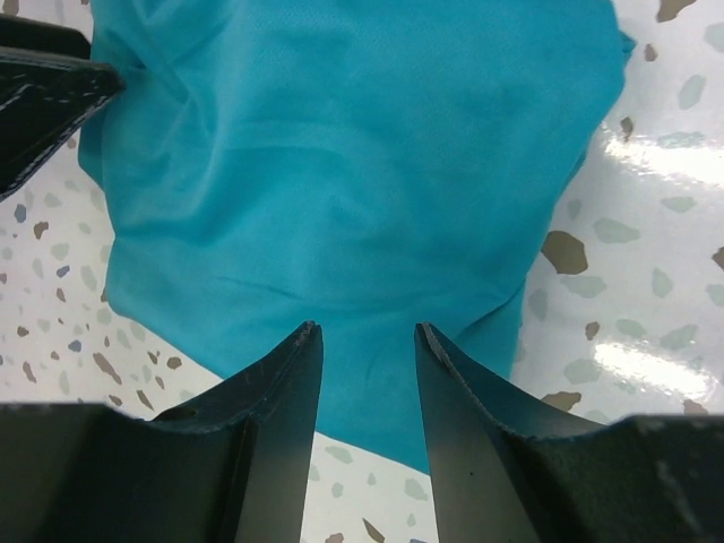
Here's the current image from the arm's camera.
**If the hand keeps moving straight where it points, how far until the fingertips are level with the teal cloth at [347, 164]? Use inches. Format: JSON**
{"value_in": 3}

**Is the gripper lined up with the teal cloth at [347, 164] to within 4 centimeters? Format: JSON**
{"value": true}

